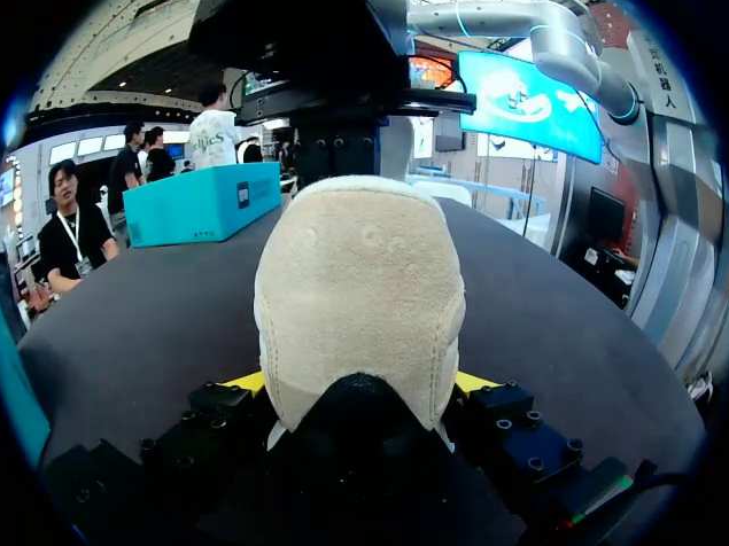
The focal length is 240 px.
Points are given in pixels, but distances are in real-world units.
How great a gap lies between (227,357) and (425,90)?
0.20 meters

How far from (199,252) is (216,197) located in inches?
3.93

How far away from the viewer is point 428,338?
7.0cm

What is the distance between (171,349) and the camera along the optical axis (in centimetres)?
14.8

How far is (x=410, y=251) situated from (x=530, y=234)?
2.08m

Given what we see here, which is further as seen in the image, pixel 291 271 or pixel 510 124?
pixel 510 124

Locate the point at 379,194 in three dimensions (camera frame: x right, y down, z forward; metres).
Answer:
(0.004, -0.023, 0.068)

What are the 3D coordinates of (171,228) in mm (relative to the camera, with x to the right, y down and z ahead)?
(-384, -91, 367)

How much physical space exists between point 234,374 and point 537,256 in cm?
49.3

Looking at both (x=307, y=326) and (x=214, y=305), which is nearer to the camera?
(x=307, y=326)

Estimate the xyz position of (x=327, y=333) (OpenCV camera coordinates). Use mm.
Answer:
(-11, 18, 69)

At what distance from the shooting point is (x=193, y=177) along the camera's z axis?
327 millimetres

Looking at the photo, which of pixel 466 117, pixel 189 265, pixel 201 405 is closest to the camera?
pixel 201 405

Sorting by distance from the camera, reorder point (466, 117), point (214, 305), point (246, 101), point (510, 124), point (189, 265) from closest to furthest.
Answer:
point (246, 101)
point (214, 305)
point (189, 265)
point (510, 124)
point (466, 117)

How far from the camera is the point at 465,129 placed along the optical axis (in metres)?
1.31

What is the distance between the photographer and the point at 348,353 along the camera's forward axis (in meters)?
0.07

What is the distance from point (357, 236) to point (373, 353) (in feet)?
0.11

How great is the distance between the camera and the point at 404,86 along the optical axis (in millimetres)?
84

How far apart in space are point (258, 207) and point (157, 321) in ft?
1.39

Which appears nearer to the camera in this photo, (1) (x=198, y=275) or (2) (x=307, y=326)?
(2) (x=307, y=326)

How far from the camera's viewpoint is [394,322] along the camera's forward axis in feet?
0.22

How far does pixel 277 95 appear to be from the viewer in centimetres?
9.5

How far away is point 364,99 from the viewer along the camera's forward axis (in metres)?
0.09
